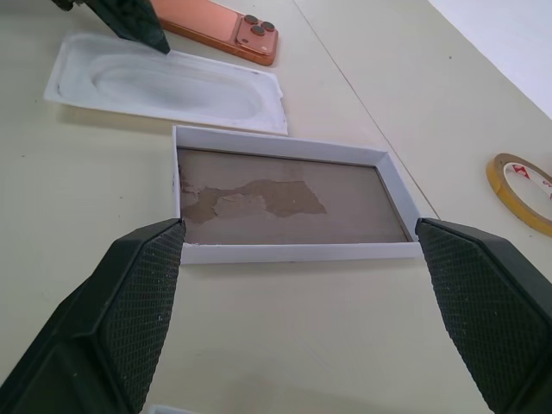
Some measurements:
Check if the surface at <323, 267> is closer to camera than the surface at <135, 310>.
no

distance the surface at <78, 40> and the surface at <524, 185>
Roughly is fine.
approx. 0.49 metres

Camera-to-surface at <524, 185> range? Roughly is fine.
approx. 0.40 metres

